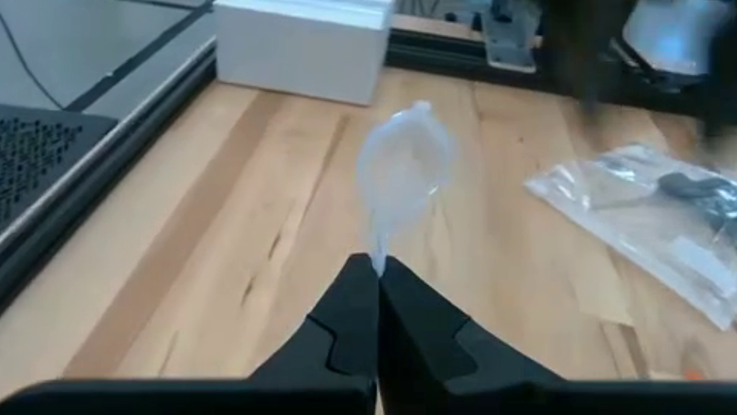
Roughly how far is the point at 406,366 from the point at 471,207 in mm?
321

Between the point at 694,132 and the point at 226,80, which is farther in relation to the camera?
the point at 694,132

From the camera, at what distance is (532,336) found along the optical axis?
301 mm

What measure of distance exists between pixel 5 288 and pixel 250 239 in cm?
14.2

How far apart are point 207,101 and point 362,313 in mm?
432

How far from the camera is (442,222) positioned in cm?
37.0

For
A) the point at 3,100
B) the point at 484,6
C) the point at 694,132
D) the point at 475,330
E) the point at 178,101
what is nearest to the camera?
the point at 475,330

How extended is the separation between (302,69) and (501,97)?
21.8 cm

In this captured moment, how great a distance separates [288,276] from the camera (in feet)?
1.02

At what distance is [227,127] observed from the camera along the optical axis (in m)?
0.43

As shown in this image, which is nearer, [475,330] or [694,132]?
[475,330]

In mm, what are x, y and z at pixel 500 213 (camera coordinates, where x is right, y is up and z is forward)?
(100, -4, 388)

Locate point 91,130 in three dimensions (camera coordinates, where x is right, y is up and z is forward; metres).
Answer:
(-0.384, 0.106, 0.656)

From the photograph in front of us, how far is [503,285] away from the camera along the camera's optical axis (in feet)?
1.08

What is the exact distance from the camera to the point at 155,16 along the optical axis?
2.53m

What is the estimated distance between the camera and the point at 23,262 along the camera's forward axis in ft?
0.90

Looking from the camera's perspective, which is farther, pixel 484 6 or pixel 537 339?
pixel 484 6

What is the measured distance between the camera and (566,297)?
1.077 ft

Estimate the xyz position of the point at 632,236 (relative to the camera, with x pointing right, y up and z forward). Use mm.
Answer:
(196, -22, 385)

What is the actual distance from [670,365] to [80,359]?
32.7 cm

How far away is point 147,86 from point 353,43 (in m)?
1.76

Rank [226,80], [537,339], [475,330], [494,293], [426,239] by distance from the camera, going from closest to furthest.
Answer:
[475,330] → [537,339] → [494,293] → [426,239] → [226,80]

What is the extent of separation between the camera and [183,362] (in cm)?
25.5
